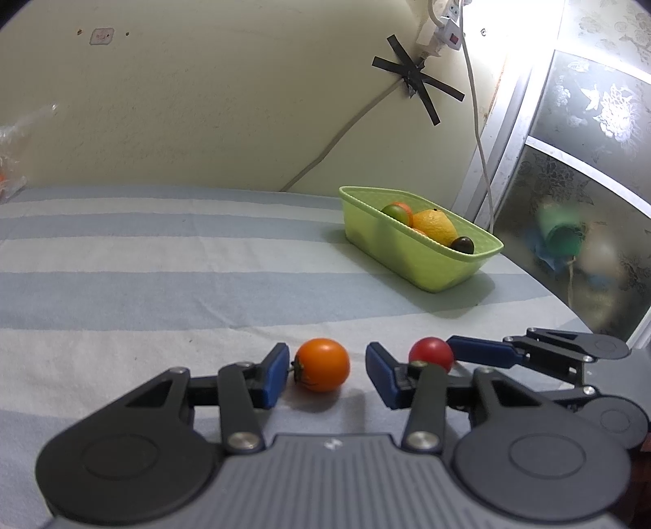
Question: i need the depth for the light green basket
A rough figure will do. Use a full sentence.
Answer: Measured from the camera, the light green basket is 27 cm away.

Question: which one is more distant the yellow fruit or the orange tomato located at (322, 364)
Use a full sentence.
Answer: Measured from the camera, the farther of the yellow fruit and the orange tomato located at (322, 364) is the yellow fruit.

Question: Is the orange tomato located at (322, 364) more than 4 cm wide, edge to edge?
Answer: No.

